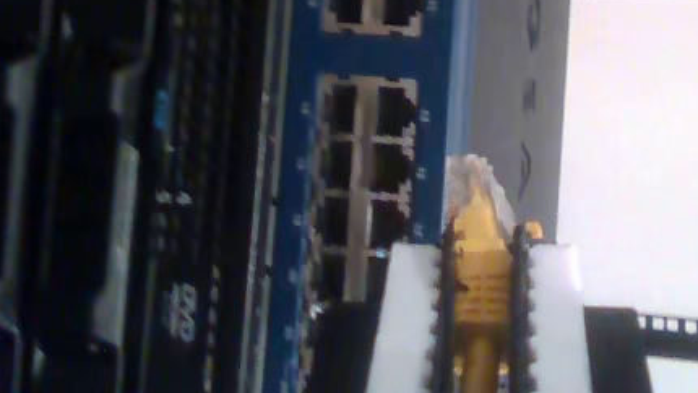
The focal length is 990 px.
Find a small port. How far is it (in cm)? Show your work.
Position in the image: (395, 117)
Edge pixels: (396, 86), (396, 135)
Span in the image = 135 − 86 = 49 px
Physical span ≈ 1.2 cm
Distance = focal length × physical span / span in the image = 990 × 1.2 / 49 = 24.2 cm
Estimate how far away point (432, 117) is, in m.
0.246
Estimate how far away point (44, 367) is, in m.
0.249
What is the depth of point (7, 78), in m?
0.253
